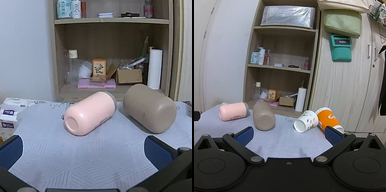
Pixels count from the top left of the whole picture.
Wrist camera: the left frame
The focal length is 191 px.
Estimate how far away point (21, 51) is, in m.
1.132
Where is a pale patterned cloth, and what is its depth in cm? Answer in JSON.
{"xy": [79, 159], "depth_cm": 29.5}
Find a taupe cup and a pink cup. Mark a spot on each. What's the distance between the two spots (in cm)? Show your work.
Taupe cup: pixel (150, 108), depth ≈ 34.1 cm
Pink cup: pixel (89, 113), depth ≈ 35.4 cm
Gap in the image plane ≈ 11.6 cm
Depth gap = 35.4 - 34.1 = 1.3 cm
Total distance = √(gap in the image plane² + depth gap²) = √(11.6² + 1.3²) = 11.7 cm
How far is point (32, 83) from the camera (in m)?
1.203
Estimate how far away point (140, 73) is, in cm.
86.4
